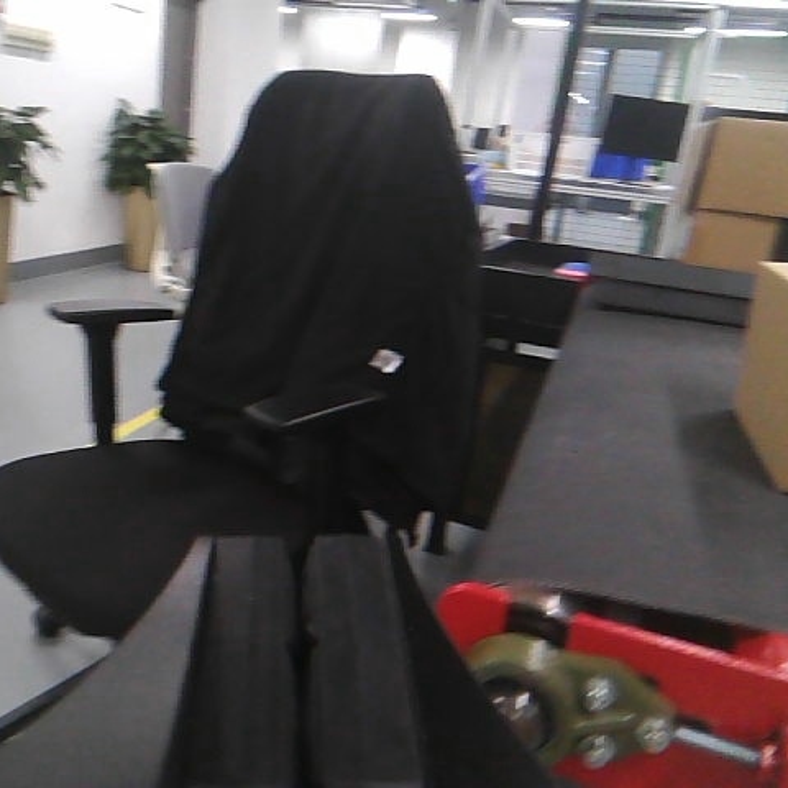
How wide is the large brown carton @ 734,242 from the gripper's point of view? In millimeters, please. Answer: about 77mm
